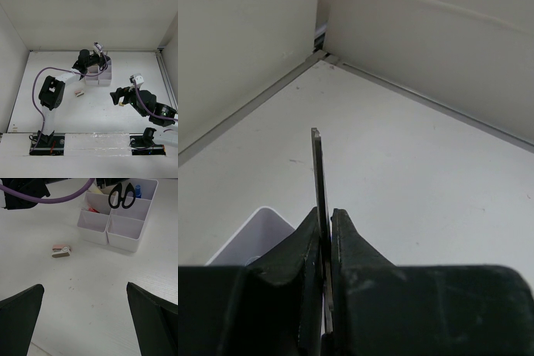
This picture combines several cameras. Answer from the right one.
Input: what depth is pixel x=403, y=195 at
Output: 17.0 inches
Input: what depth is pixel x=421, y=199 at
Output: 17.1 inches
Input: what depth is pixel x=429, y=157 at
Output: 19.3 inches
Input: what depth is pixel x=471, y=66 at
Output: 22.8 inches
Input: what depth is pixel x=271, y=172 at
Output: 16.4 inches
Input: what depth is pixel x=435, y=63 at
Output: 23.8 inches
